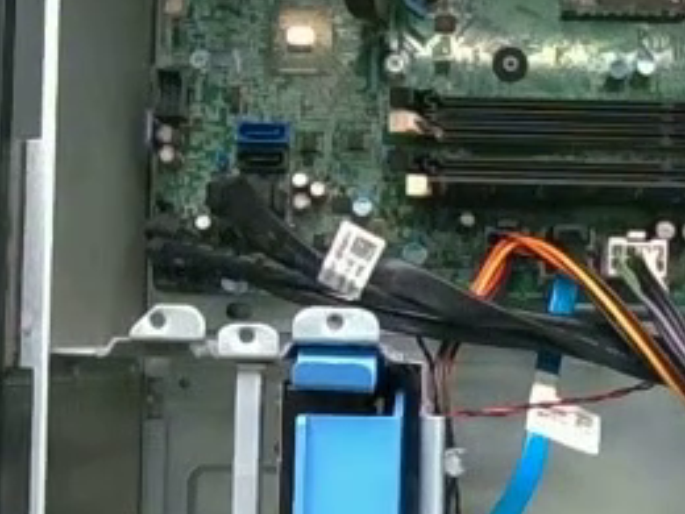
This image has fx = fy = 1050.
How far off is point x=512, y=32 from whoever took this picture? Its depth is about 36 centimetres.
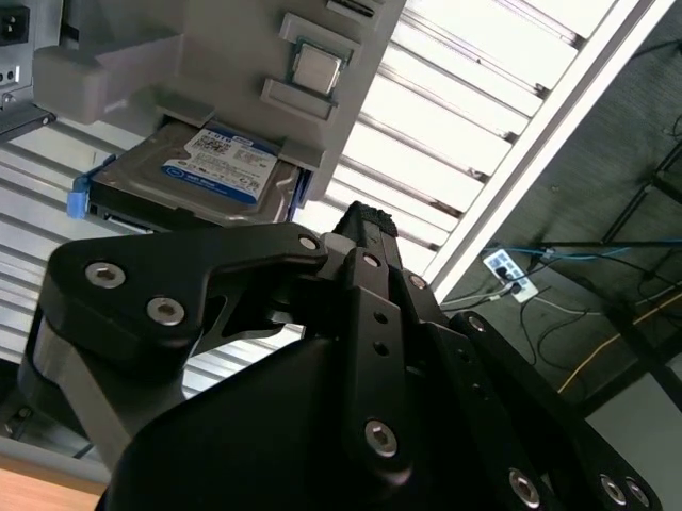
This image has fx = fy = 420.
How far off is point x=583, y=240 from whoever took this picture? Its depth is about 133 centimetres.
